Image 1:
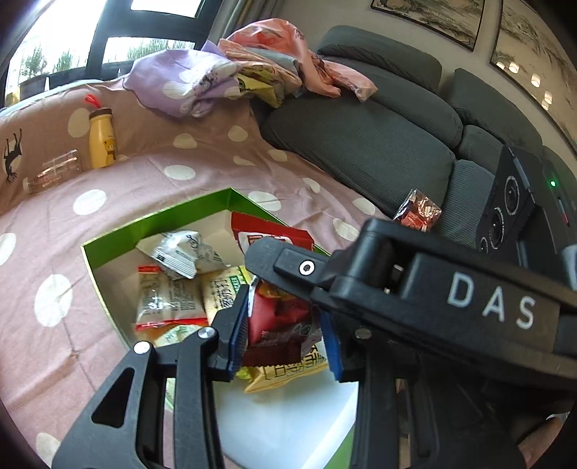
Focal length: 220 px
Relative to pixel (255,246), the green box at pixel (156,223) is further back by 11 cm.
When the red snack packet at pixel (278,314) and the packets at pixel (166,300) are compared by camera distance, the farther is the packets.
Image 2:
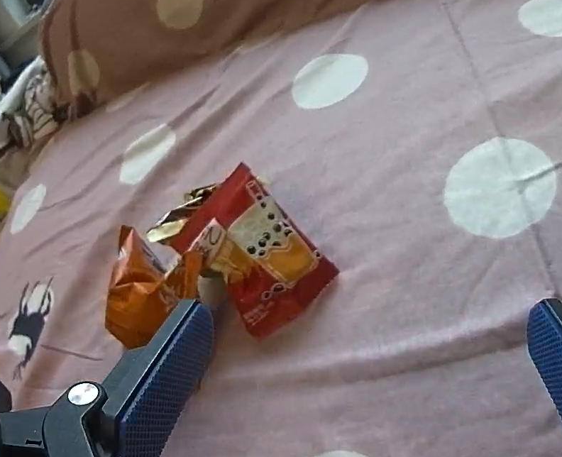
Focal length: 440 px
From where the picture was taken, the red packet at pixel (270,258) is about 23 cm away.
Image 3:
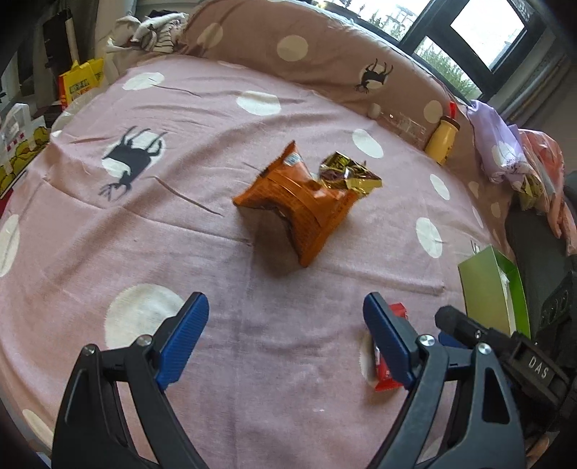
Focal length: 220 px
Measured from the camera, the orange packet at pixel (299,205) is 16 cm away.
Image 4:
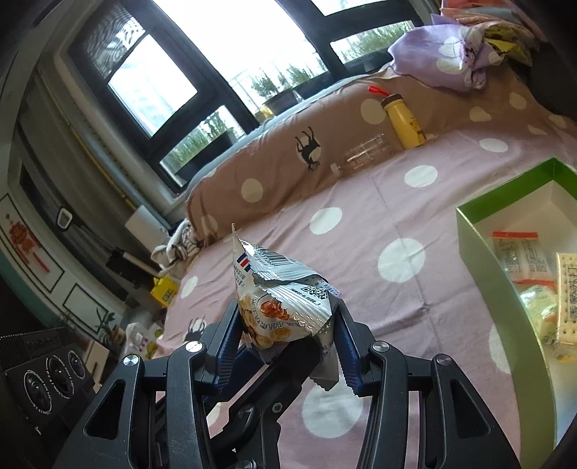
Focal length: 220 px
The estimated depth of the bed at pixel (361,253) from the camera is 31 cm.
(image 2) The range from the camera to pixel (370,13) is 40 cm.
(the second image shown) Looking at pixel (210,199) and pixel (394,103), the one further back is pixel (394,103).
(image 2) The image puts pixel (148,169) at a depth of 39 cm.
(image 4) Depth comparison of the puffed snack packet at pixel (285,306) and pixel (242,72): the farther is pixel (242,72).
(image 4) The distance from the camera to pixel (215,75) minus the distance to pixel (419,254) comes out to 62 cm.
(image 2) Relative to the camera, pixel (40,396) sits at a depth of 29 cm.
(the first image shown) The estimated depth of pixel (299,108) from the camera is 67 cm.
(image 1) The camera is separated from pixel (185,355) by 6 cm.
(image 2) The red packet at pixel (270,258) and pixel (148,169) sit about 21 cm from each other.
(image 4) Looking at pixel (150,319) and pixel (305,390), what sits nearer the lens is pixel (305,390).
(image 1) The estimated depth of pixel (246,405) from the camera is 15 cm.
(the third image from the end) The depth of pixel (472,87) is 27 cm.
